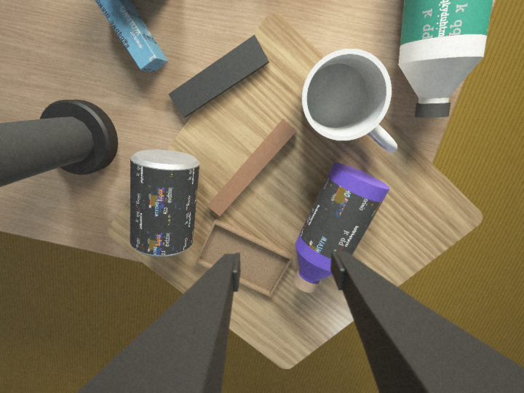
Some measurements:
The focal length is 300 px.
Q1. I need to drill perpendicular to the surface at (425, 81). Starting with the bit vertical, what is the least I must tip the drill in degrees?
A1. about 54°

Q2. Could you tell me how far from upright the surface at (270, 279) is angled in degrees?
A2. about 89°

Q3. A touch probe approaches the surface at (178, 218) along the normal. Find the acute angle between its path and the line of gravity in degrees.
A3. about 48°

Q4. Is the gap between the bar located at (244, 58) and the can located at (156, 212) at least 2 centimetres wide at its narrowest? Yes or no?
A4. yes

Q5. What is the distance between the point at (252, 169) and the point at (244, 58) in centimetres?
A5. about 12 centimetres

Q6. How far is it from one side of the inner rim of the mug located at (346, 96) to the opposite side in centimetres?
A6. about 7 centimetres

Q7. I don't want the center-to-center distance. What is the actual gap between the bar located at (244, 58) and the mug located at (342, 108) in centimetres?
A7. about 4 centimetres

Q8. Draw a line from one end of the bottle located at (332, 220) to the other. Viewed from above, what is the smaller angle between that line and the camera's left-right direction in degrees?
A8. about 69°

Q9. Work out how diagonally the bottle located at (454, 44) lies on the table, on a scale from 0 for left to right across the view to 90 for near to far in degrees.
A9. about 87°

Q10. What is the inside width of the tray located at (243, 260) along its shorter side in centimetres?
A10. about 6 centimetres

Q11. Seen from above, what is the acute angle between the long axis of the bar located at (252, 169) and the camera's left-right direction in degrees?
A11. about 49°

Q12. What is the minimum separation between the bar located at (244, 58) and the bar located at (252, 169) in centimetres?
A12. about 6 centimetres

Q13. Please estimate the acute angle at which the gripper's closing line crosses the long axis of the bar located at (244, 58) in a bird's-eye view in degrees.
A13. about 30°

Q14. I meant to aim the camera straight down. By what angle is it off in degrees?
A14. about 19°

